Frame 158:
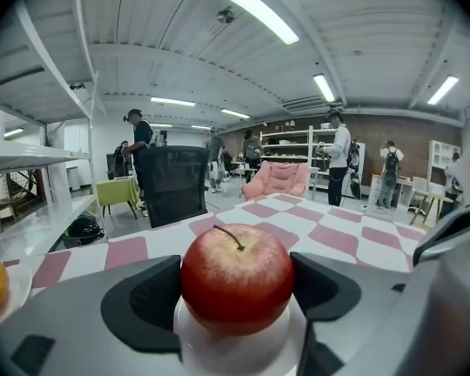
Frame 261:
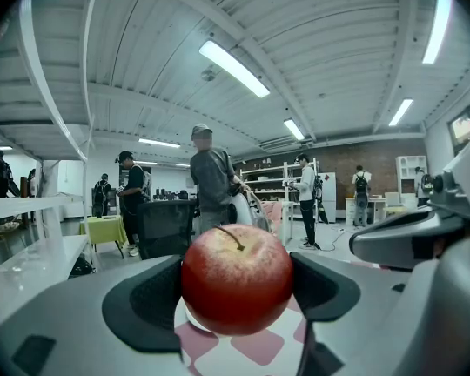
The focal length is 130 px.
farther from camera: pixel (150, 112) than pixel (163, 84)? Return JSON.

{"answer": true}

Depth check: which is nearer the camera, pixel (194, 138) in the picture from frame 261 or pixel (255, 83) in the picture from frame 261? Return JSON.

{"answer": "pixel (194, 138) in the picture from frame 261"}

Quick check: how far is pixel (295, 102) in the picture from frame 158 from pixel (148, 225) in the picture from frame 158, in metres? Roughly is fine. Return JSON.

{"answer_m": 4.8}

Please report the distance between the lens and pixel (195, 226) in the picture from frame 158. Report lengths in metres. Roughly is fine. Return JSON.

{"answer_m": 0.2}

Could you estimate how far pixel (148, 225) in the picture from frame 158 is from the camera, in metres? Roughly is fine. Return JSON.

{"answer_m": 1.7}

